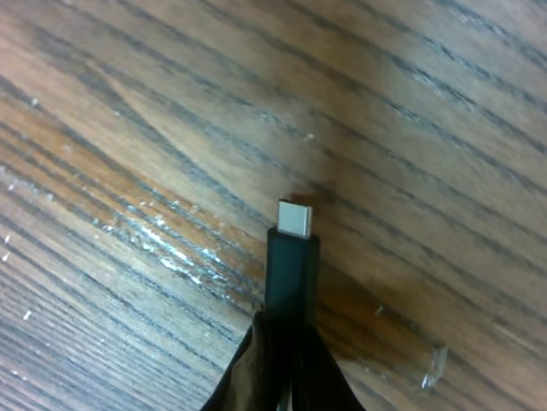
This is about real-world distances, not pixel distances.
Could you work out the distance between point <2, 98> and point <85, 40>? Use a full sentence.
A string stretched from point <2, 98> to point <85, 40> would measure 1.0 inches.
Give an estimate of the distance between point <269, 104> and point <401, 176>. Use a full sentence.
The vector from point <269, 104> to point <401, 176> has a length of 1.3 inches.
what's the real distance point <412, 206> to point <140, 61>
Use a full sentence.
The Euclidean distance from point <412, 206> to point <140, 61> measures 2.6 inches.
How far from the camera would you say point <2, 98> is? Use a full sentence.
The distance from the camera to point <2, 98> is 3.6 inches.
